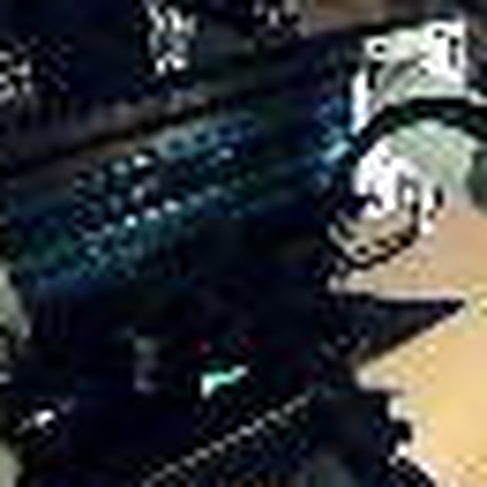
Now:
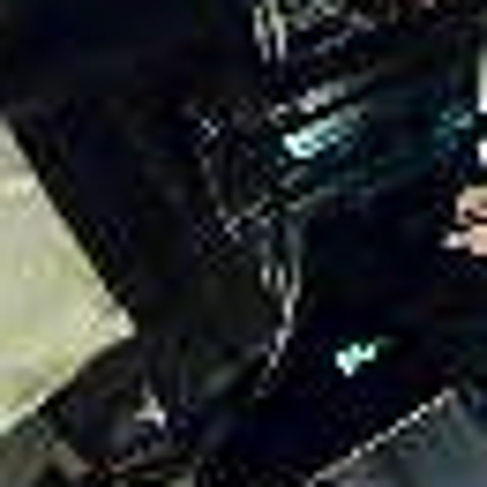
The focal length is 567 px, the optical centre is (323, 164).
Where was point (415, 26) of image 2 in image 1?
[290, 48]
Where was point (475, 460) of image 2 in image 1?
out of view
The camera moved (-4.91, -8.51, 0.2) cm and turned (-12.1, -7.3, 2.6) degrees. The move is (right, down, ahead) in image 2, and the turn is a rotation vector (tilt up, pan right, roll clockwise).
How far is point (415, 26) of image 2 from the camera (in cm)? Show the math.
In image 1: (290, 48)
Lens distortion: small
With the camera's turn undone = (290, 48) rotated by (12.1, 7.3, -2.6) degrees = (354, -84)
Parallax in y = -84 - 26 = -110 px
Pixels from centre = -84 - 164 = -248 px
Depth = (focal length * move down - pixels from centre * move ahead) / parallax = (567 * (-8.51) - (-248) * 0.2) / (-110) = (-4825.17 - (-49.6)) / (-110) = -4775.57 / (-110) = 43.4 cm
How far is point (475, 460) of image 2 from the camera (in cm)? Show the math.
In image 1: out of view, so can't triangulate
Depth: about 77.7 cm
